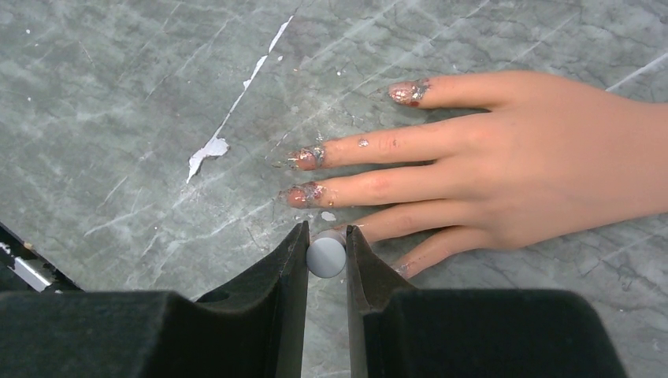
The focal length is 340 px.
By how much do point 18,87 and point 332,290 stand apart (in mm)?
247

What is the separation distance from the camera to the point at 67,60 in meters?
0.221

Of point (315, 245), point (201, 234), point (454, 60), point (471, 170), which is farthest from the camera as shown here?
point (201, 234)

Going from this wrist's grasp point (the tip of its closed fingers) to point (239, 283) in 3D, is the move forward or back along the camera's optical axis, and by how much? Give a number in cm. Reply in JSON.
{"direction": "back", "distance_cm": 6.6}

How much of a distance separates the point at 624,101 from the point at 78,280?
32.2 cm

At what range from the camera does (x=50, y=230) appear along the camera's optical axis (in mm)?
224

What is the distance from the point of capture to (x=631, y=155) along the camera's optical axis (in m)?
0.142

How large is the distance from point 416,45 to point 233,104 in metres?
0.111

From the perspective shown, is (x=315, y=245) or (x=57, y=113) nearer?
(x=315, y=245)

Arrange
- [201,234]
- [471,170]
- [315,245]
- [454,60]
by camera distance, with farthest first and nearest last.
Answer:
[201,234] → [454,60] → [471,170] → [315,245]

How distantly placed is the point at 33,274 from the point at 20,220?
0.123ft

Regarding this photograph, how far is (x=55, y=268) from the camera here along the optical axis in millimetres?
225

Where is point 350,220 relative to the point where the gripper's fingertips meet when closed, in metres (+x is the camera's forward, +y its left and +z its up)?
(0.046, -0.011, 0.000)

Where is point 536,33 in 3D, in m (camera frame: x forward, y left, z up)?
(0.181, -0.105, 0.082)

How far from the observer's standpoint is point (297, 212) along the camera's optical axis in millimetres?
200

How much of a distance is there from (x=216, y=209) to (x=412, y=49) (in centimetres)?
14.8

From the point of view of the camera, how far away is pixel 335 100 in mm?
196

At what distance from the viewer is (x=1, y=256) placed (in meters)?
0.228

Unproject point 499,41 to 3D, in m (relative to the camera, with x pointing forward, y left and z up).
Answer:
(0.183, -0.086, 0.079)

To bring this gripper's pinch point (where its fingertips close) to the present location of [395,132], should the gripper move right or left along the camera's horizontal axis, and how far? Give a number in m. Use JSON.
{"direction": "right", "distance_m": 0.033}

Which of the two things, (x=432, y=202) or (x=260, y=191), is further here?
(x=260, y=191)

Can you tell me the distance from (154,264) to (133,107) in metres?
0.100

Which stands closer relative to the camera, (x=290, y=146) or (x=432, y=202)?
(x=432, y=202)

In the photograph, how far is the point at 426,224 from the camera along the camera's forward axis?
172mm

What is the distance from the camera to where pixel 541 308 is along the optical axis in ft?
0.104

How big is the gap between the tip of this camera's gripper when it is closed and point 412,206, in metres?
0.050

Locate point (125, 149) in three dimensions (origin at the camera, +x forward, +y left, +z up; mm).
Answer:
(215, 136, 24)
